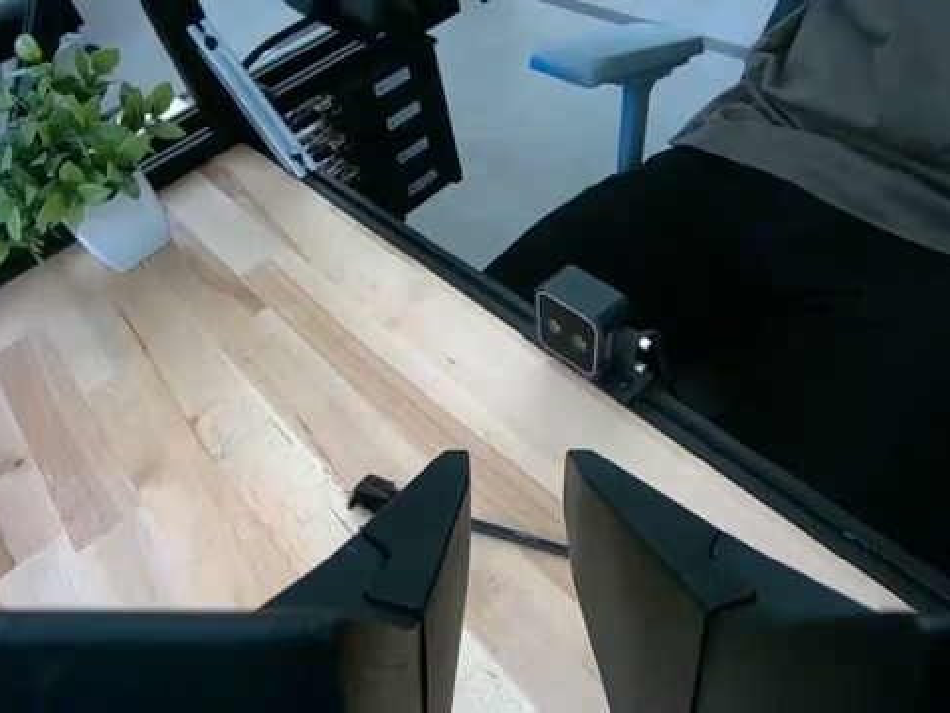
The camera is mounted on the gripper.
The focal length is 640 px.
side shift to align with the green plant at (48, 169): left by 285 millimeters
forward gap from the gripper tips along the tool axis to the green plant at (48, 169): 342 millimeters
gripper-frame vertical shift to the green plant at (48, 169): up by 32 millimeters
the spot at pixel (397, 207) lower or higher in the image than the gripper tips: higher
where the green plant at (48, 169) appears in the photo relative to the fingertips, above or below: above
